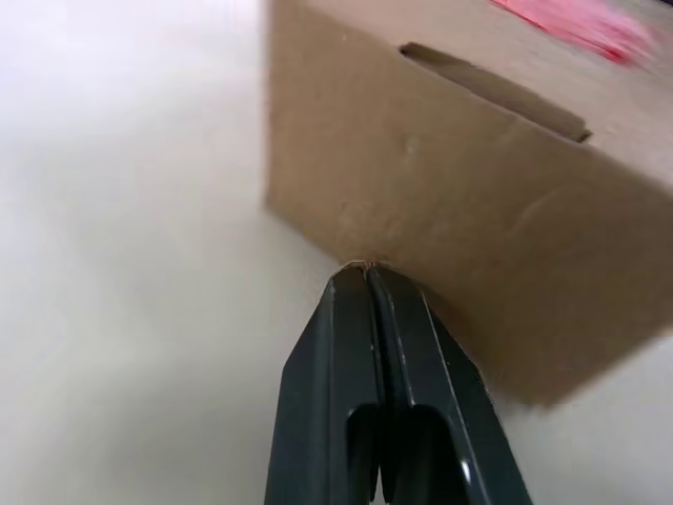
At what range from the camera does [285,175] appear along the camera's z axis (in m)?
0.101

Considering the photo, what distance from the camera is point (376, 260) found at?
0.094 m

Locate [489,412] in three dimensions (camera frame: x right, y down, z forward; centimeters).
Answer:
(2.2, 2.3, 5.9)

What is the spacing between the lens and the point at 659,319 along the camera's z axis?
0.063 metres

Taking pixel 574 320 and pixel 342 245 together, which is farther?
pixel 342 245

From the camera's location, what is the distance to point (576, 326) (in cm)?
7.1

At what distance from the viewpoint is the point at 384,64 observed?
65mm

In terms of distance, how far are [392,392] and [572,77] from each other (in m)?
0.065

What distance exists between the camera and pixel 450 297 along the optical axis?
84 millimetres

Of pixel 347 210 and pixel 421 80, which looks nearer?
pixel 421 80

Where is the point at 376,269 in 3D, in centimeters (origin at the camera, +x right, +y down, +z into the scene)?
(0.8, 0.3, 8.7)

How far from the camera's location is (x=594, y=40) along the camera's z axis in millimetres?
104

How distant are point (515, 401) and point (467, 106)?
6.6 centimetres

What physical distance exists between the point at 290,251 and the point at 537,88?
2.73 inches

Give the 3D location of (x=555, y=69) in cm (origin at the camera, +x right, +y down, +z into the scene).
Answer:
(4.0, -3.4, 7.5)

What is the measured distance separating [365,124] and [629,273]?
0.048m

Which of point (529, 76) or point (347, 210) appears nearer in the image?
point (529, 76)

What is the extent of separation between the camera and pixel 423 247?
0.268ft

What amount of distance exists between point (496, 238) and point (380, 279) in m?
0.024

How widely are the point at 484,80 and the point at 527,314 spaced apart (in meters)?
0.041

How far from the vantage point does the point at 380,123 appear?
0.071 m
